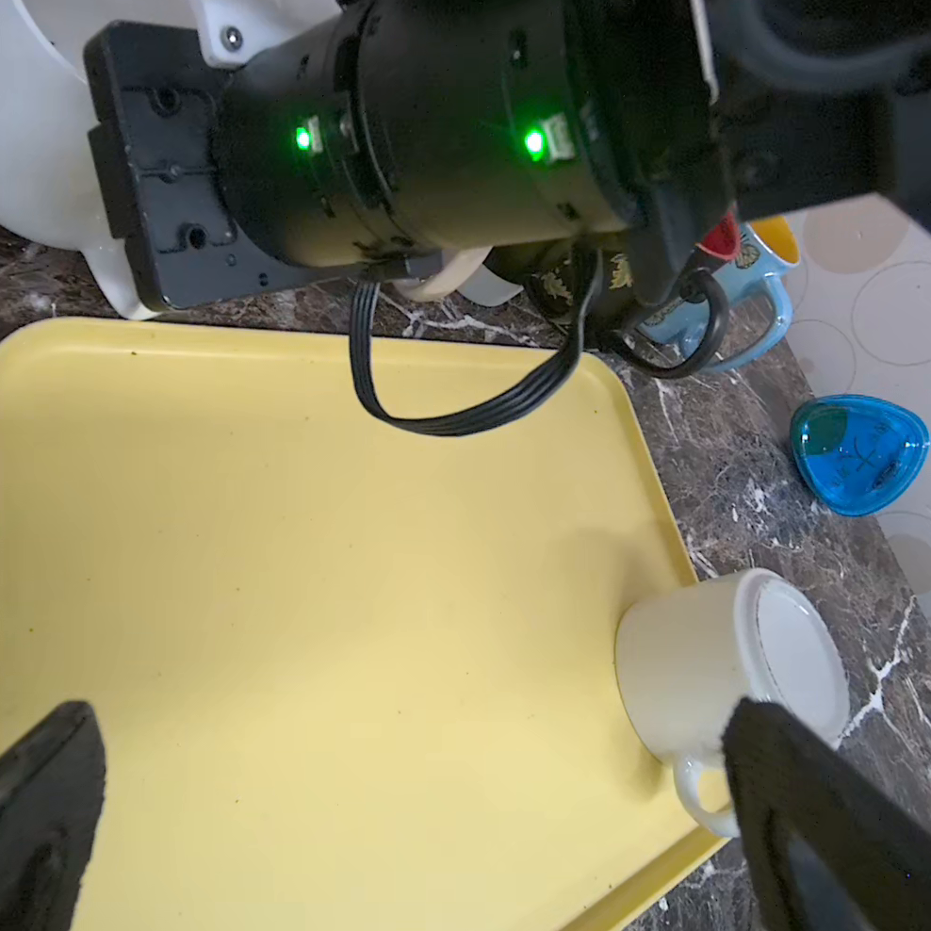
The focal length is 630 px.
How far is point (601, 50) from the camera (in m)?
0.102
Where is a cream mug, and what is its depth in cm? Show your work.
Position in the image: (711, 667)
Edge pixels: (646, 746), (827, 629)
Size in pixels = sqrt((827 - 646)^2 + (746 - 629)^2) = 216 px
True size ≈ 10.8 cm
Distance from the camera = focal length * true size / size in pixels = 630 * 10.8 / 216 = 31.5 cm
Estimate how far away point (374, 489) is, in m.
0.312
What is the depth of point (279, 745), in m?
0.239
